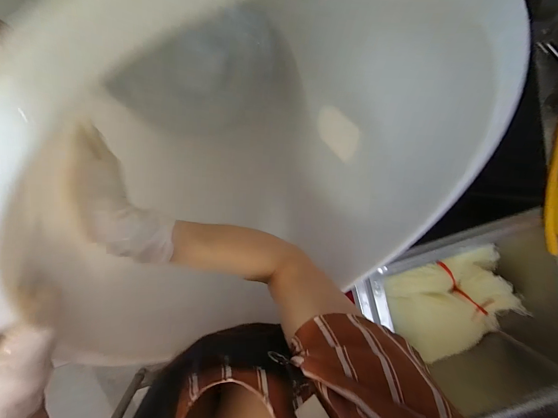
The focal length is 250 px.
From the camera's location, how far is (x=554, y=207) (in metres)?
0.567

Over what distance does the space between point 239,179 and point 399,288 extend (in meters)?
0.630

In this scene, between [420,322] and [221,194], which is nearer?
[221,194]

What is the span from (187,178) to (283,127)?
0.255m

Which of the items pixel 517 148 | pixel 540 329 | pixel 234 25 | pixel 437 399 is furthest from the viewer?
pixel 540 329

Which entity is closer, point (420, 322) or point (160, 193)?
point (160, 193)

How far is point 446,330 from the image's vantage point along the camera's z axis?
0.784 metres

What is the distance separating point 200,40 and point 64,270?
0.506 metres

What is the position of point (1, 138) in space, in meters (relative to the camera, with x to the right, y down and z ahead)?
(-0.097, -0.025, 0.089)

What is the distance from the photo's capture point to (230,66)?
55.8 centimetres

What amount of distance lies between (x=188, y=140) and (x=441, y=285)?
0.851 m

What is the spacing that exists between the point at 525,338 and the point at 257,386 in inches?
39.10

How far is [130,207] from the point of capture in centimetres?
26.8

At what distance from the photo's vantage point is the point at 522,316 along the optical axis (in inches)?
30.02

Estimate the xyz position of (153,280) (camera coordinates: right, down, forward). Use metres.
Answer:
(-0.151, 0.087, 0.305)

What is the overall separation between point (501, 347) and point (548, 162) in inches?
24.37

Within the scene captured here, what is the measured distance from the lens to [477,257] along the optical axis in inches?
30.86

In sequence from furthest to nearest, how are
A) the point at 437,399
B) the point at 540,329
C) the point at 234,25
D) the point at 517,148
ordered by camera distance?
the point at 540,329, the point at 517,148, the point at 234,25, the point at 437,399

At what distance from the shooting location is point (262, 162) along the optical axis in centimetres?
61.1

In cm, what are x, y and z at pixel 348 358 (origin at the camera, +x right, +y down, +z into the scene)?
(5.7, 12.3, 20.7)

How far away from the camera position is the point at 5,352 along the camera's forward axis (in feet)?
0.493

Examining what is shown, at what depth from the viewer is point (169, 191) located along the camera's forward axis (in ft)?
1.924
